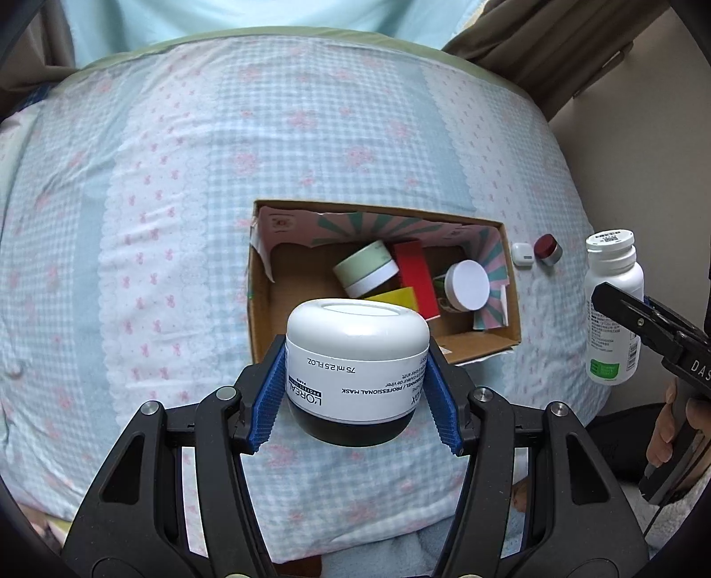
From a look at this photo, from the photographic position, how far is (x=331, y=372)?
80mm

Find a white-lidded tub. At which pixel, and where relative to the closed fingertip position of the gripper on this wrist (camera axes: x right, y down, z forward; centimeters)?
[467, 285], offset (15.0, -1.8, 21.6)

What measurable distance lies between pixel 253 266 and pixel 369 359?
0.613 ft

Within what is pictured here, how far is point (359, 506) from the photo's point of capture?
0.283m

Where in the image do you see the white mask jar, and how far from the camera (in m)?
(358, 369), 0.079 m

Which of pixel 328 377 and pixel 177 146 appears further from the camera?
pixel 177 146

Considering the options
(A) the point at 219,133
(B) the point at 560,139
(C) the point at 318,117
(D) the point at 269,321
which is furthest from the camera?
(B) the point at 560,139

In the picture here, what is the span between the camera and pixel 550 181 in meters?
0.546

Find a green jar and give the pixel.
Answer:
[367,269]

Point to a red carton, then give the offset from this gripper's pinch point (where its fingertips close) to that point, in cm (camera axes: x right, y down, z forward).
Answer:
(416, 276), offset (7.8, -3.0, 21.4)

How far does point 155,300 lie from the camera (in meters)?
0.279

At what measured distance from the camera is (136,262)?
0.280 metres

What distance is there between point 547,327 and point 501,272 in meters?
0.249

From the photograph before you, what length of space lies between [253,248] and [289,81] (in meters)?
0.360

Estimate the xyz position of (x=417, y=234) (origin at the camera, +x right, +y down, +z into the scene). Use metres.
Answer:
(0.080, -0.049, 0.344)

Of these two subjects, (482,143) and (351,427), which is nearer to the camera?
(351,427)

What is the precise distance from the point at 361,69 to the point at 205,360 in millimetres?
579

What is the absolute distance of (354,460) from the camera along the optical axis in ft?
0.994

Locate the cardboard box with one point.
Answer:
(260, 307)

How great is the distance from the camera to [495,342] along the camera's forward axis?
31.2 centimetres

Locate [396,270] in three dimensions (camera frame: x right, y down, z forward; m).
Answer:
(0.047, -0.003, 0.317)

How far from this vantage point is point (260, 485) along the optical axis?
0.261m
